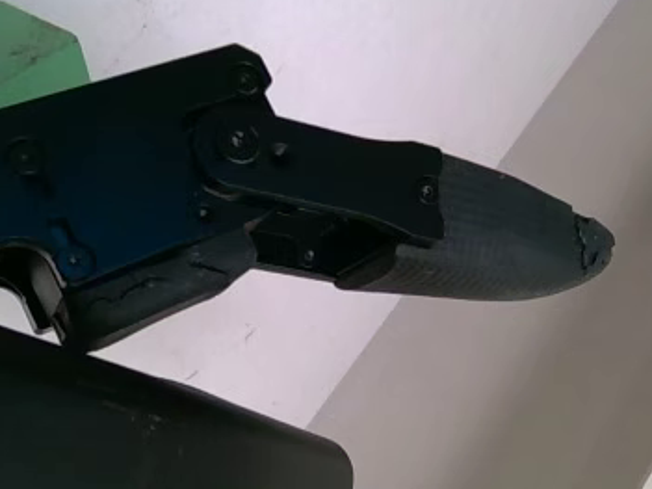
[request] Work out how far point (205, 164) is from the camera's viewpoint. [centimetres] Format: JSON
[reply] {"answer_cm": 8.8}
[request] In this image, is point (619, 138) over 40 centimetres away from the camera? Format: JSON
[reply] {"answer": true}
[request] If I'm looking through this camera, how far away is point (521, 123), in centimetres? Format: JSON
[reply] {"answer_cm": 81.0}
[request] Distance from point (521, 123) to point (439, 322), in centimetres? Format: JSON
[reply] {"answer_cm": 23.8}
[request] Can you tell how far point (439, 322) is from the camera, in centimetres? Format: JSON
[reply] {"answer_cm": 75.6}
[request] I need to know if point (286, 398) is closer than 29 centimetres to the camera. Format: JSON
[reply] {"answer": false}
